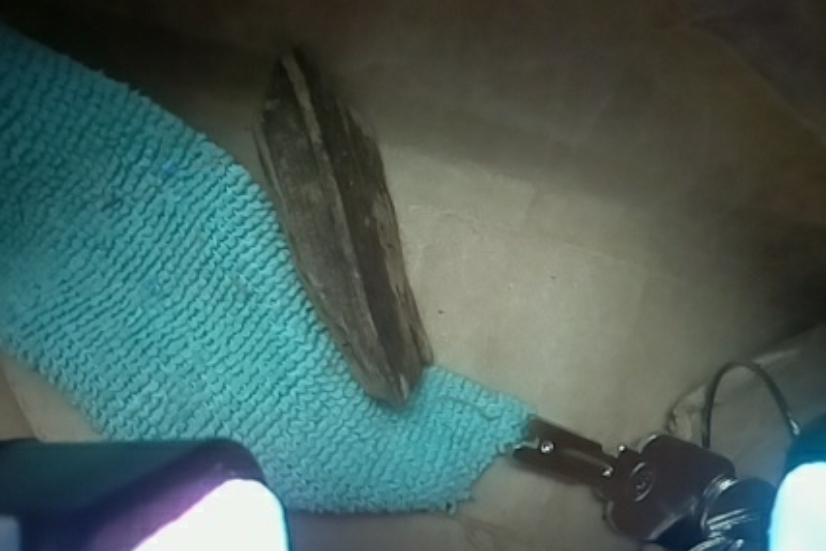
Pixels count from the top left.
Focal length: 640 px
Please estimate the real-world length of the dark brown feather at (345, 232), taking its longest visible dimension. 69 mm.
The teal knitted cloth at (142, 287) and the silver keys at (674, 530): which is further from the camera? The silver keys.
